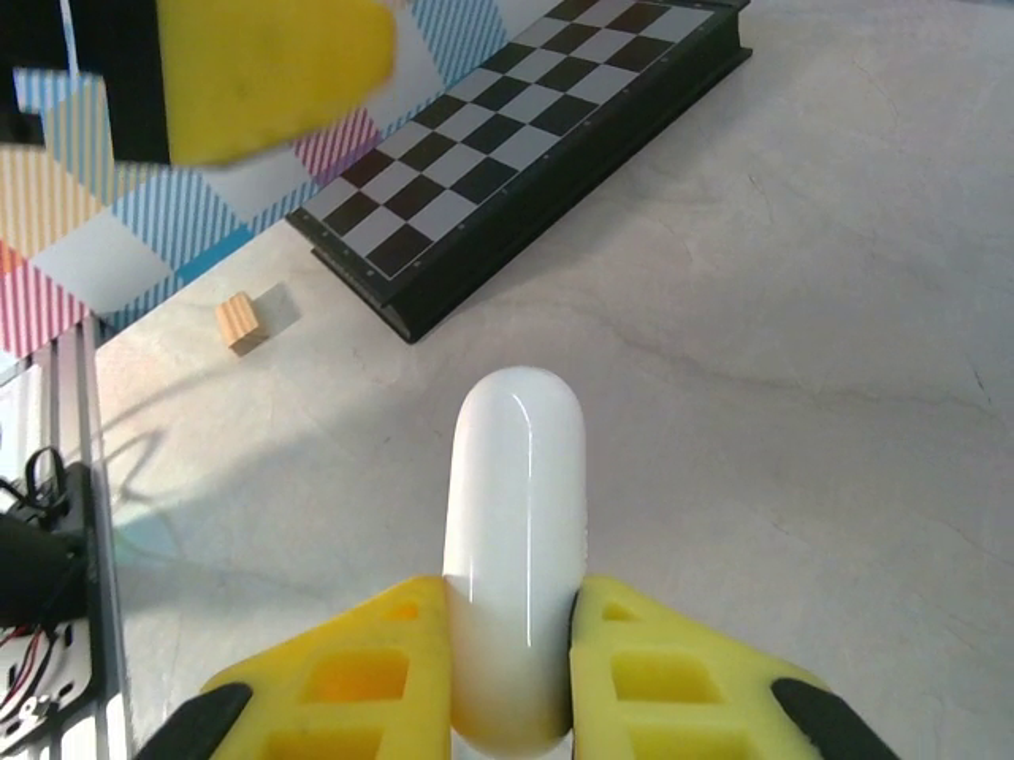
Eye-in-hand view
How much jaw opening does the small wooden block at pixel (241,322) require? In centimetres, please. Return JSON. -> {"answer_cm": 3.4}
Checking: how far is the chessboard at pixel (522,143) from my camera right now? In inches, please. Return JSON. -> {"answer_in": 17.9}
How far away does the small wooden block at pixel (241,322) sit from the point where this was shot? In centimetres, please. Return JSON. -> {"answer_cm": 49.9}
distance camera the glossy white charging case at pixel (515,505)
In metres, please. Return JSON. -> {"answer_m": 0.087}
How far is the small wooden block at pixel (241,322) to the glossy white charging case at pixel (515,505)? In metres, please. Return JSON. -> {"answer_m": 0.466}
